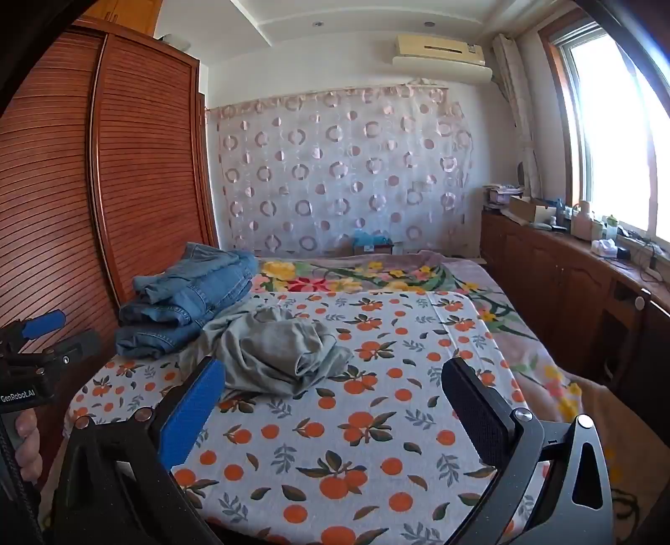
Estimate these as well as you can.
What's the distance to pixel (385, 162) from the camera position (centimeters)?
193.0 centimeters.
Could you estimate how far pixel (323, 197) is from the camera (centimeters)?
209.1 centimeters.
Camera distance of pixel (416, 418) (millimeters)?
202 millimeters.
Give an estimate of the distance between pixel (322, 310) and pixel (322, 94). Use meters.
2.127 meters.
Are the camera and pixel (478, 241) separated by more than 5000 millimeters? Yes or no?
No.
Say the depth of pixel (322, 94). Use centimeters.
175.3 centimeters.
